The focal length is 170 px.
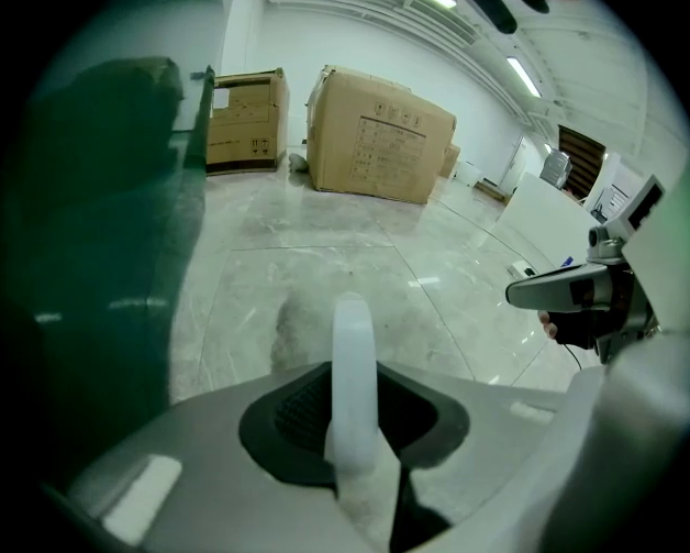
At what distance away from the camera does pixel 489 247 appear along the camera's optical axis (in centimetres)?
58.2

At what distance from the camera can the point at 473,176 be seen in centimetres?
288.2

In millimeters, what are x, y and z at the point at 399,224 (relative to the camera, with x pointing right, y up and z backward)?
(181, 173, -528)

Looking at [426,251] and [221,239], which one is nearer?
[221,239]

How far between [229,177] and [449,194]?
1.627m

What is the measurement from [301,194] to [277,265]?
1.320 ft

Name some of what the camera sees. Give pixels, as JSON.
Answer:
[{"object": "dark green bathtub", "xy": [93, 228]}]

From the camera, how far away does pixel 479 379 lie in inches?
7.86

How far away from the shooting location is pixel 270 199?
0.514 metres

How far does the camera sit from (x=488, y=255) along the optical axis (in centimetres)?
52.6

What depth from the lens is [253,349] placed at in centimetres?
19.1

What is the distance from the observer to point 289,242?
36.1 centimetres

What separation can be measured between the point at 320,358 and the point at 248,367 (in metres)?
0.091

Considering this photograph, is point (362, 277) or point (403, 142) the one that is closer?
point (362, 277)

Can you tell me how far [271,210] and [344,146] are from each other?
0.346 m

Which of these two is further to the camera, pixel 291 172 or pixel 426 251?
pixel 291 172

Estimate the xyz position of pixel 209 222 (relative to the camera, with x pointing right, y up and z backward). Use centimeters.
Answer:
(-37.3, 15.0, -37.4)

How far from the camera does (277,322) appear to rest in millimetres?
225
